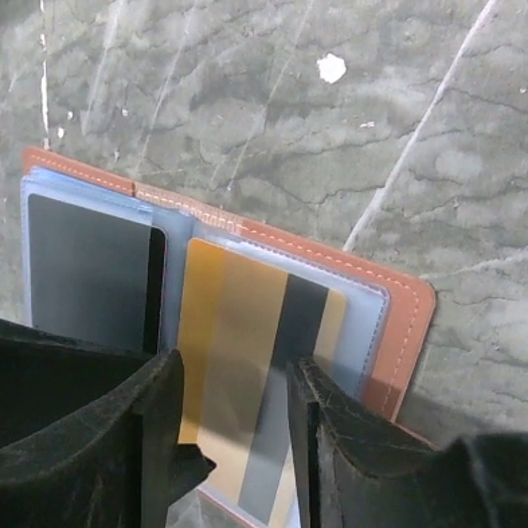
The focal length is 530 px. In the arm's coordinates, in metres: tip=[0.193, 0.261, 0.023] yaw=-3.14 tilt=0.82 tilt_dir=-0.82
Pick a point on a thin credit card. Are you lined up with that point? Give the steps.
Thin credit card: at (253, 317)
Going straight down, the gripper lands at: (268, 346)
Error right in the picture ≈ -0.005 m
Error up in the picture ≈ 0.008 m
Picture right, in the arm's axes = (cos(yaw), sin(yaw)) = (cos(-3.14), sin(-3.14)) = (-1.000, -0.002)
Picture up, in the arm's axes = (-sin(yaw), cos(yaw)) = (0.002, -1.000)
Move = error right × picture right + error up × picture up = -0.005 × (-1.000, -0.002) + 0.008 × (0.002, -1.000) = (0.005, -0.008) m
New position = tip + move = (0.193, 0.261) + (0.005, -0.008) = (0.198, 0.253) m
Distance to move = √(0.005² + (-0.008)²) = 0.009 m
Lined up (within 0.02 m)? 0.009 < 0.02, so yes
